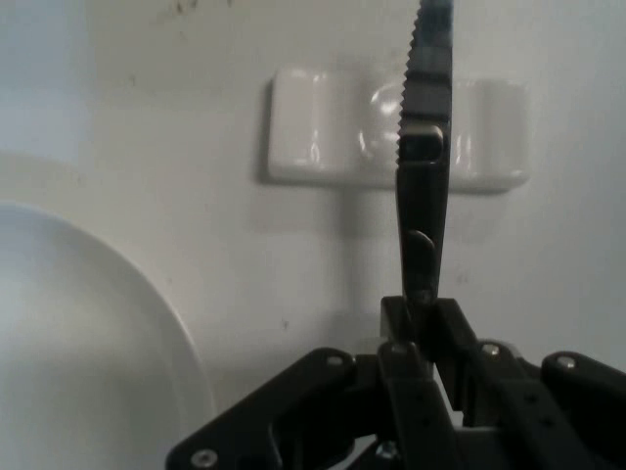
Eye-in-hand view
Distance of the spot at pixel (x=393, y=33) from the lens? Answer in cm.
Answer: 25.2
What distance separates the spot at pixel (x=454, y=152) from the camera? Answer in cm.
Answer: 23.4
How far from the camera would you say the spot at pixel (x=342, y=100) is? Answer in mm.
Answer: 234
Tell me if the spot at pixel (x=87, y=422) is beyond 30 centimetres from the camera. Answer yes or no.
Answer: No
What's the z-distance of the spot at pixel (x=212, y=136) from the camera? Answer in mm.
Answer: 247
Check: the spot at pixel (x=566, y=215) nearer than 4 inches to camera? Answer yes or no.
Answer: No
